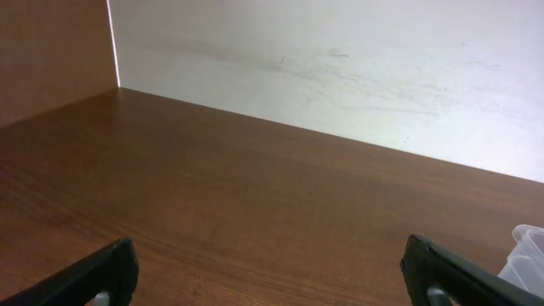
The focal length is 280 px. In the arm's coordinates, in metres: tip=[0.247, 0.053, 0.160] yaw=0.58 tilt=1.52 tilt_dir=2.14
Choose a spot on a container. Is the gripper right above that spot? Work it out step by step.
Container: pixel (529, 254)
Going straight down, the gripper lands: below the image
Offset right in the image: about 0.235 m
Offset up in the image: about 0.096 m
Image right, in the arm's axes = (cos(yaw), sin(yaw)) = (cos(0.58), sin(0.58)) = (0.836, 0.548)
Image up, in the arm's axes = (-sin(yaw), cos(yaw)) = (-0.548, 0.836)
Move = offset right * image right + offset up * image up = 0.235 * (0.836, 0.548) + 0.096 * (-0.548, 0.836) = (0.144, 0.209) m
Goal = tip + move = (0.247, 0.053) + (0.144, 0.209) = (0.391, 0.262) m
Distance to move = sqrt(0.144^2 + 0.209^2) = 0.254 m
Lined up (within 0.02 m)? 0.254 >= 0.02, so no
